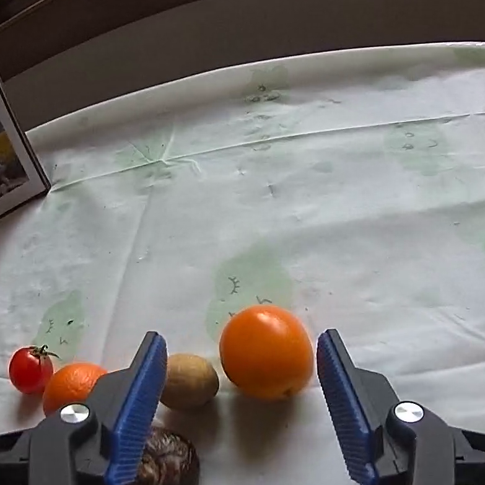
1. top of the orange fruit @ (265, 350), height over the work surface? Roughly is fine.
approx. 3 cm
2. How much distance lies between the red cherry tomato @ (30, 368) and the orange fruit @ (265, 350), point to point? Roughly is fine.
approx. 13 cm
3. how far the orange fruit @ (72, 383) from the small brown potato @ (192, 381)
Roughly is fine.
approx. 5 cm
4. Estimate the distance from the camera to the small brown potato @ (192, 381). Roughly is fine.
approx. 15 cm
